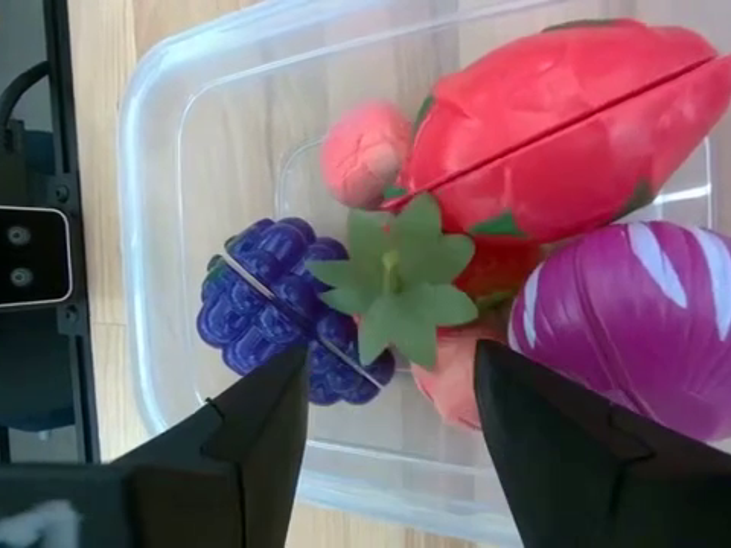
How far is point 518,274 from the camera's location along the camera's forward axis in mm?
119

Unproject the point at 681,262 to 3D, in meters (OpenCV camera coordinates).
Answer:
(0.055, -0.002, 0.088)

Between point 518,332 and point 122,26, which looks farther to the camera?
point 122,26

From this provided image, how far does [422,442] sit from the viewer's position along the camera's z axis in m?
0.163

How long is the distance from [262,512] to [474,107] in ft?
0.283

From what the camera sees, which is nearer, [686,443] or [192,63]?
[686,443]

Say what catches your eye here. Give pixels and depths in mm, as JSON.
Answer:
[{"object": "green leaf", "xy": [419, 291], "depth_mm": 116}, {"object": "red dragon fruit", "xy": [570, 113], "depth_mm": 97}, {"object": "magenta striped onion", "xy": [654, 329], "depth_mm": 89}]

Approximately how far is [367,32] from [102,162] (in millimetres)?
137

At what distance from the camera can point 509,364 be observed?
92mm

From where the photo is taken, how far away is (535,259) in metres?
0.117

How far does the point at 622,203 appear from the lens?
10.1cm

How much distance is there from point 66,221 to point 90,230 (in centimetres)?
1.1

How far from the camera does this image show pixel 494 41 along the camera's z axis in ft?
0.477

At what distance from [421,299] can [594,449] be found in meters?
0.057

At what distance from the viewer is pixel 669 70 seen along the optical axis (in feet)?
0.313

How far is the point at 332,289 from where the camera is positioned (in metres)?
0.123

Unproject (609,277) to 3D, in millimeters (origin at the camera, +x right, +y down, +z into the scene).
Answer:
(45, 1, 93)
